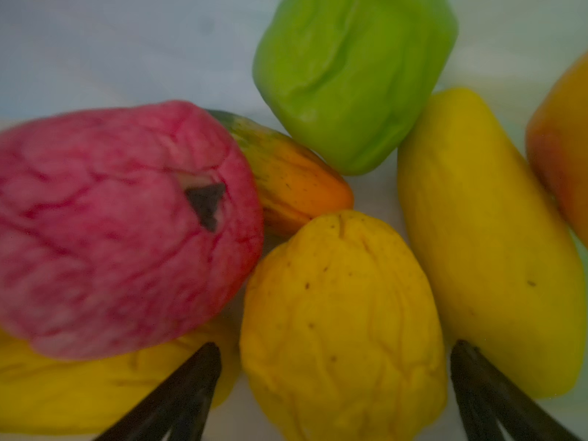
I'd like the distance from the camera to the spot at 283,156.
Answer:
approximately 9.8 cm
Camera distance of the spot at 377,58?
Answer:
approximately 6.8 cm
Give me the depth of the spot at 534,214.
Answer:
approximately 6.9 cm
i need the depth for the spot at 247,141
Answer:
approximately 9.8 cm
